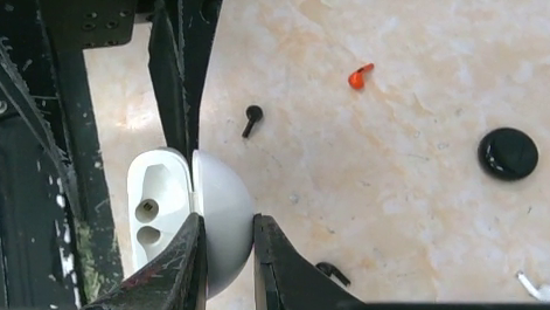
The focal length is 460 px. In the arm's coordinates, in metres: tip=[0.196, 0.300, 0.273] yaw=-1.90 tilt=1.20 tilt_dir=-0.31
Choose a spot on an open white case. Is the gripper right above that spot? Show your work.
Open white case: at (154, 214)
Spot straight below the gripper: (236, 222)
Gap right in the image ≈ -0.027 m
Gap up in the image ≈ 0.002 m
Image right, in the arm's axes = (cos(yaw), sin(yaw)) = (cos(-1.90), sin(-1.90)) = (-0.323, -0.946)
Image up, in the arm's axes = (-sin(yaw), cos(yaw)) = (0.946, -0.323)
Move = gap right × image right + gap up × image up = -0.027 × (-0.323, -0.946) + 0.002 × (0.946, -0.323) = (0.011, 0.025) m
Target = tip + move = (0.196, 0.300) + (0.011, 0.025) = (0.207, 0.325) m
Length of the move = √(0.011² + 0.025²) = 0.027 m
Lined up (within 0.02 m)? 0.027 ≥ 0.02, so no
